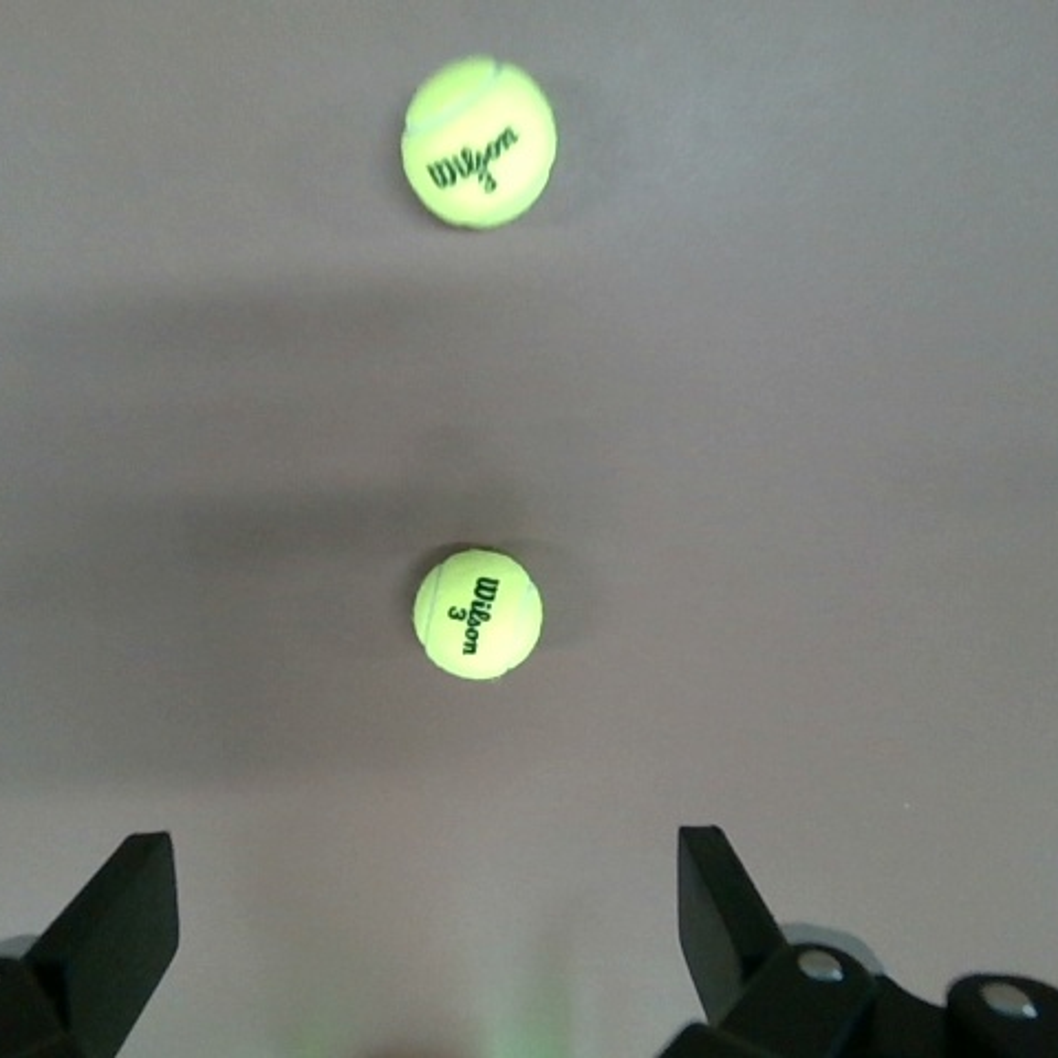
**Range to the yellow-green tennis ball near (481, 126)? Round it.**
35 centimeters

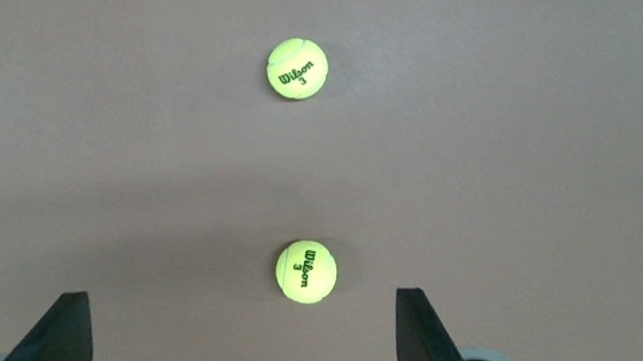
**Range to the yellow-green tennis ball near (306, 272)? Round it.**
56 centimeters

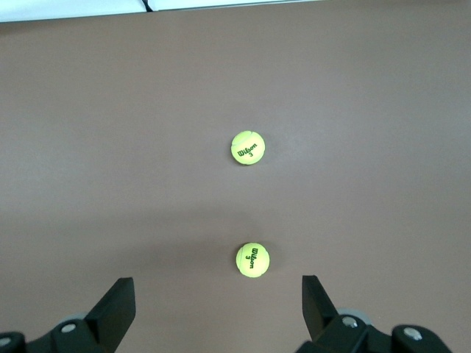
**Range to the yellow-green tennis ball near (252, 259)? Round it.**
56 centimeters

